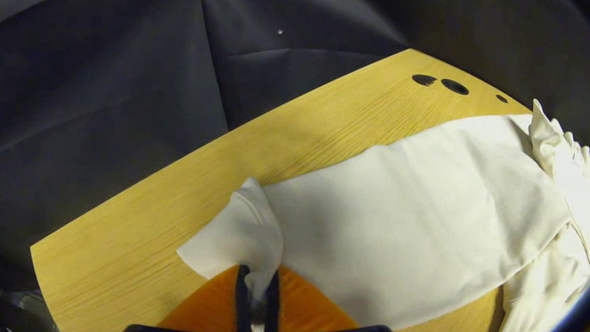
How far is the spot at (425, 141) away from the spot at (409, 301) (mm)?
Somewhere around 181 mm.
What is the depth value of the spot at (425, 141) (mm)?
Roughly 239 mm.
So is the spot at (409, 301) further from the camera than 300 mm, would you say? (yes/no)
no
